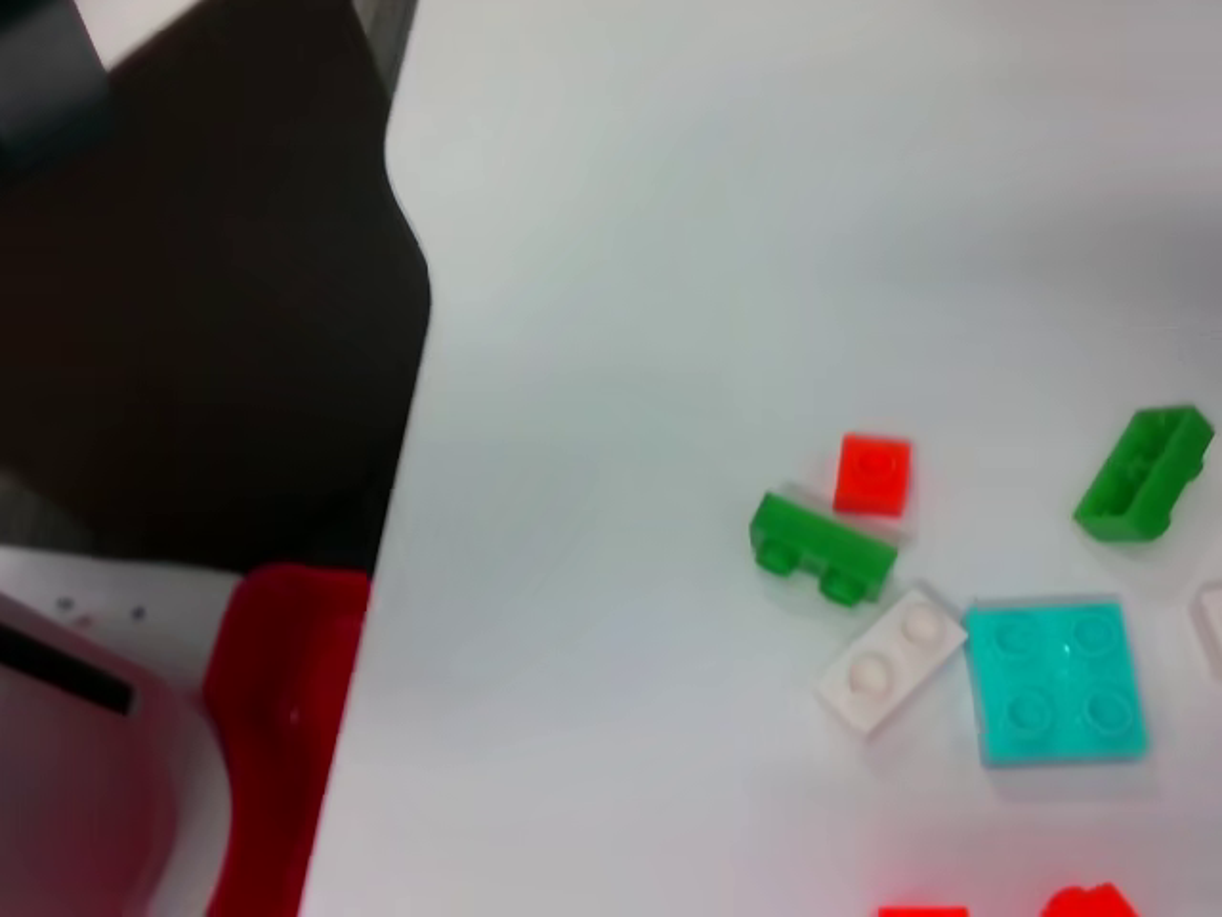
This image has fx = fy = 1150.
The estimated width of the teal block at (1054, 679) is 33 mm.
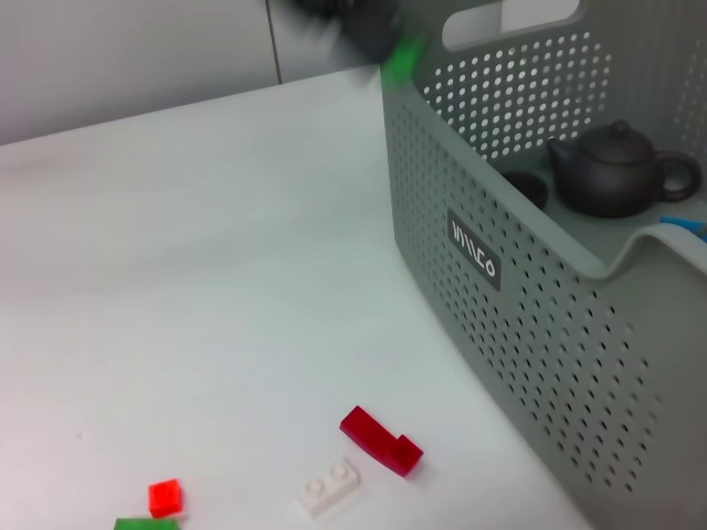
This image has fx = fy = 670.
The estimated width of the dark teapot at (610, 176) is 96 mm.
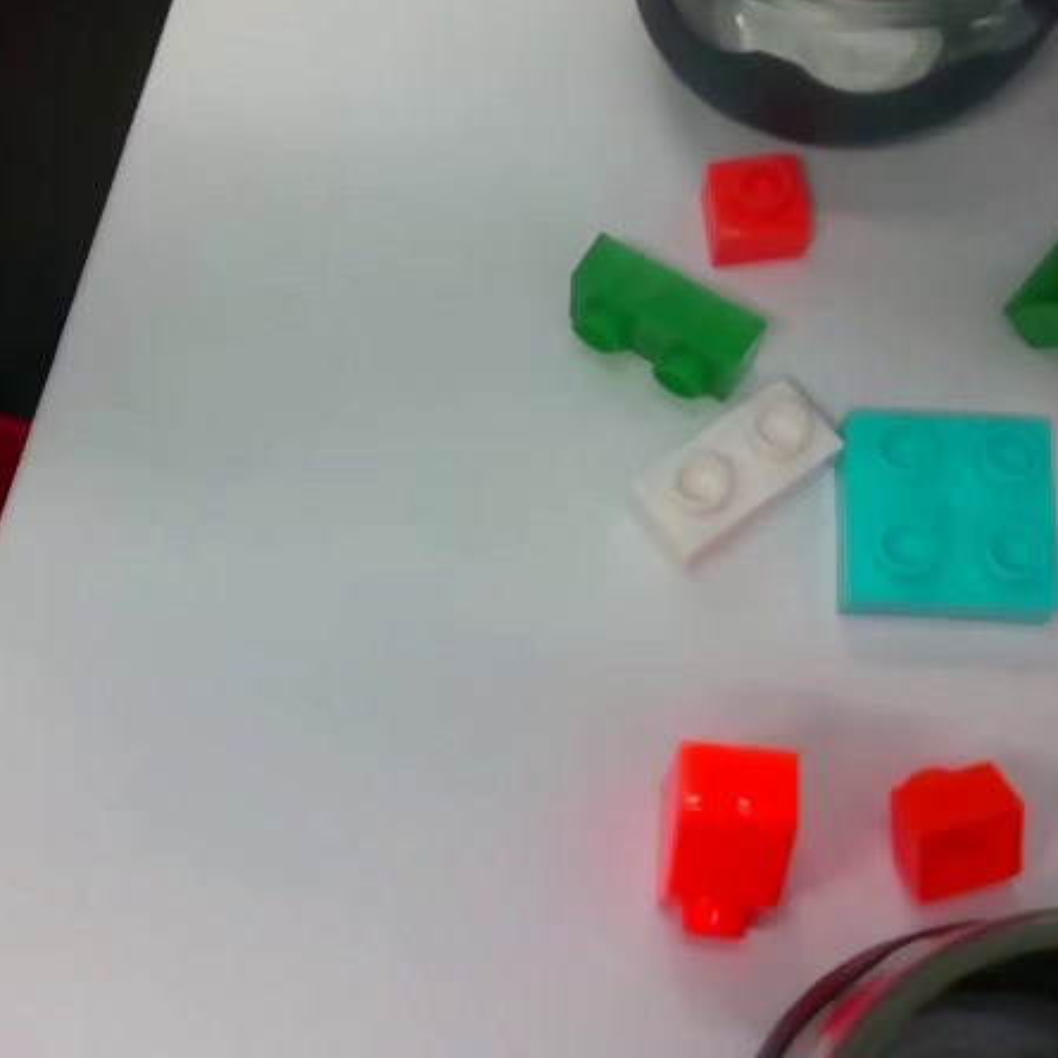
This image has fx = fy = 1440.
The estimated width of the blue block at (945, 498) is 33 mm.
